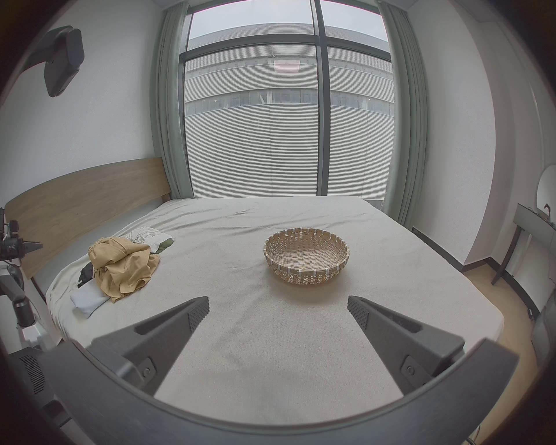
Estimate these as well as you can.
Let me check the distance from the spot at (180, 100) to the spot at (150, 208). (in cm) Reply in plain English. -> Best guess: 115.1 centimeters.
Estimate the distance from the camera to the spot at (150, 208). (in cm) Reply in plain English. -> 119.5 centimeters from the camera.
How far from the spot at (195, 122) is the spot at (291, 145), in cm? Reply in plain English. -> Around 103.0 centimeters, point to point.
